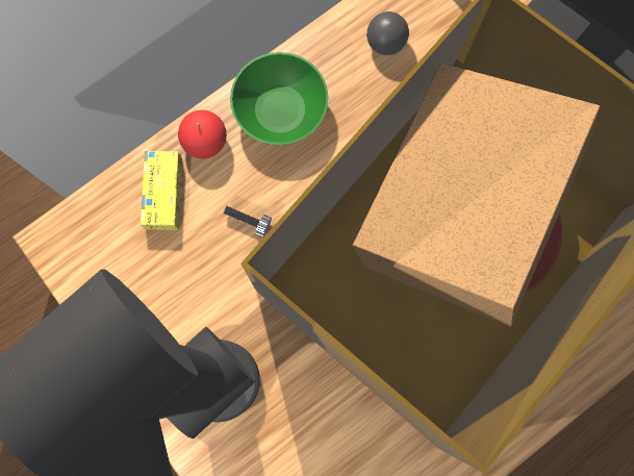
1. Depth reading at the ball at 387,33?
1. 160 centimeters
2. 89 centimeters
2.
2. Which sits closer to the camera, pixel 107,336 or the box at 161,191, in this frame?
1. pixel 107,336
2. the box at 161,191
1.
3. Compared with the bowl at 279,98, is pixel 196,418 farther from the camera?
1. No
2. Yes
1.
4. How far away does pixel 583,9 sit from the point where this was shot?
1. 42 centimeters
2. 169 centimeters
3. 21 centimeters
4. 84 centimeters
4.
5. Roughly how far is the bowl at 279,98 from the bolt at 250,220 in the actual scene?
1. 4 centimeters
2. 7 centimeters
3. 11 centimeters
4. 18 centimeters
4.
